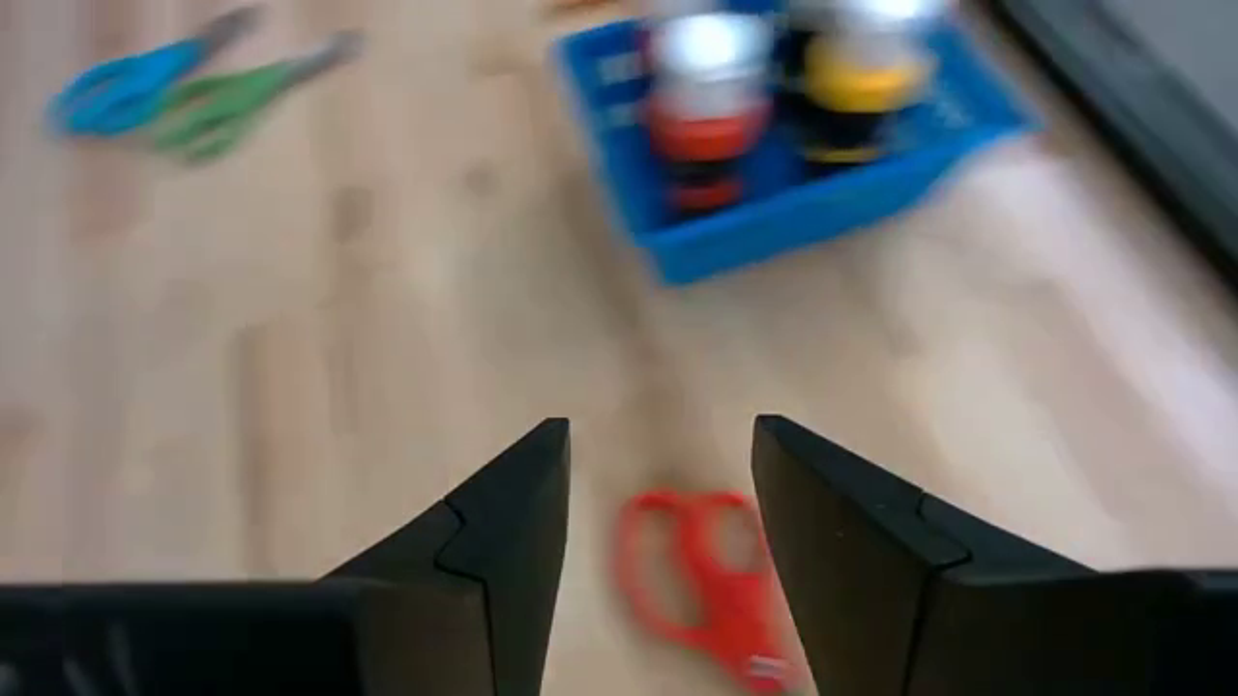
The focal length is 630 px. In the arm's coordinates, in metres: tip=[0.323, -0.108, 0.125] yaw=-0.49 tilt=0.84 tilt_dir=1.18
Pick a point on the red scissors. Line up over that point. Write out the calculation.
Red scissors: at (707, 579)
Going straight down, the gripper lands at: (689, 562)
Offset right in the image ≈ 0.005 m
Offset up in the image ≈ -0.005 m
Image right, in the arm's axes = (cos(yaw), sin(yaw)) = (cos(-0.49), sin(-0.49)) = (0.882, -0.471)
Image up, in the arm's axes = (-sin(yaw), cos(yaw)) = (0.471, 0.882)
Move = offset right * image right + offset up * image up = 0.005 * (0.882, -0.471) + (-0.005) * (0.471, 0.882) = (0.002, -0.007) m
New position = tip + move = (0.323, -0.108) + (0.002, -0.007) = (0.325, -0.115) m
Length of the move = sqrt(0.002^2 + (-0.007)^2) = 0.007 m
Already lined up (within 0.02 m)? 0.007 < 0.02, so yes
